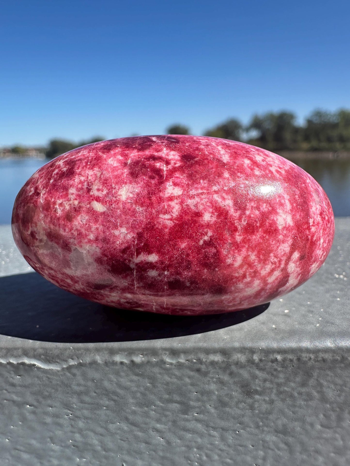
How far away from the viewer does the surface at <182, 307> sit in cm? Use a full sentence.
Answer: The surface at <182, 307> has a depth from the camera of 12.0cm.
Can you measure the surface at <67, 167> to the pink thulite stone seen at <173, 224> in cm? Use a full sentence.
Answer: The actual distance between the surface at <67, 167> and the pink thulite stone seen at <173, 224> is close to 3.0cm.
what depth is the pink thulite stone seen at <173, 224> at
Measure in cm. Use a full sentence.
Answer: The pink thulite stone seen at <173, 224> appears at a camera distance of 11.1cm.
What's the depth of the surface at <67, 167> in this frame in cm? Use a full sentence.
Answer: From the viewpoint of this photo, the surface at <67, 167> is 12.1cm away.
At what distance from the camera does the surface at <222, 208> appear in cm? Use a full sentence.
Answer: From where the picture was taken, the surface at <222, 208> is about 11.3cm away.
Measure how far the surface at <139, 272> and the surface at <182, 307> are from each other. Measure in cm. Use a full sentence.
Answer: The surface at <182, 307> lies at a distance from the surface at <139, 272> of about 1.5cm.
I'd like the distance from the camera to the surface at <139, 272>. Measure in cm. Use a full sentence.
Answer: The camera's distance to the surface at <139, 272> comes out to 11.3cm.
